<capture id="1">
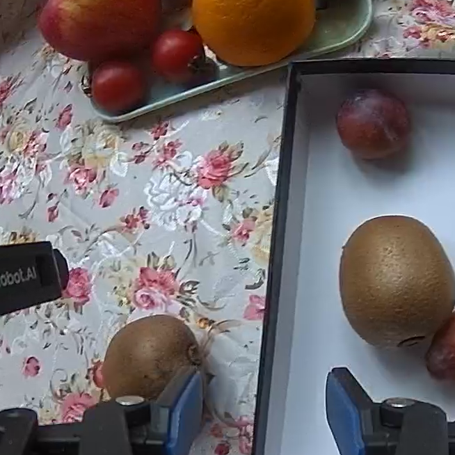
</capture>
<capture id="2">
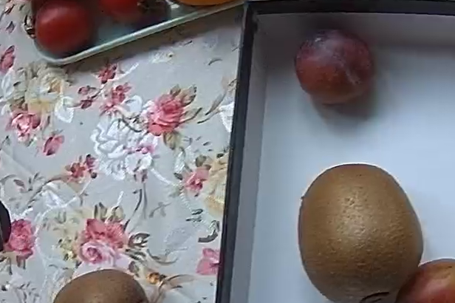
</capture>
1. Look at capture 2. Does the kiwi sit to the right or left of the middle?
right
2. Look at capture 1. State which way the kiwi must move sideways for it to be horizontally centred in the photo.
left
